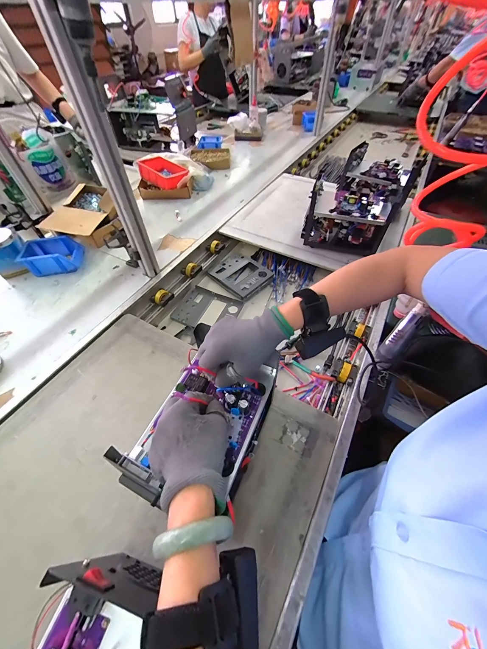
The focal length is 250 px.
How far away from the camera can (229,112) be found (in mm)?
2080

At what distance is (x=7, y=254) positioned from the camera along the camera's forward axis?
730mm

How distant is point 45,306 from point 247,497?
0.721 meters

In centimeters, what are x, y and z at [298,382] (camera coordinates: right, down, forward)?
(14.0, 14.9, 64.4)

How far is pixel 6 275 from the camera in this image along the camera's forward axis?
76.7 centimetres

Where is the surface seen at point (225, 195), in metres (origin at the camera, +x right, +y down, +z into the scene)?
(-0.093, -0.651, 1.262)

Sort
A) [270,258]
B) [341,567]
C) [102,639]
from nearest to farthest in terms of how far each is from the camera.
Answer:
[102,639] → [341,567] → [270,258]

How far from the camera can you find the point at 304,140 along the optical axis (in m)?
1.575

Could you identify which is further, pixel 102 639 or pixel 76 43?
pixel 76 43

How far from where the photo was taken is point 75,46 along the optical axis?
0.402 metres

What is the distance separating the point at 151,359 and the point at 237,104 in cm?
251.4

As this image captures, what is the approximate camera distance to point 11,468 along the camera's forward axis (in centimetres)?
46.3

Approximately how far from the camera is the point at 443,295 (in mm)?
274

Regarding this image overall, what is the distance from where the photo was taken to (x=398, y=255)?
0.336m

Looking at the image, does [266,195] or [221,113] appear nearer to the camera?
[266,195]

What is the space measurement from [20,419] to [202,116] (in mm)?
2584

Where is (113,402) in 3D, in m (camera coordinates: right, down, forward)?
(-0.281, 0.169, 0.544)

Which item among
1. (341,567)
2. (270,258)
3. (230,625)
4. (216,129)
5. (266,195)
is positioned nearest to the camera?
(230,625)

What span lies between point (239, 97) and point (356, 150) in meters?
1.834

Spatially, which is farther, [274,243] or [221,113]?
[221,113]

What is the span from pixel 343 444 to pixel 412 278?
0.320 meters

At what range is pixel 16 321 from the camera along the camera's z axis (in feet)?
2.211

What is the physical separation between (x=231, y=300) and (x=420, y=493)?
672 mm
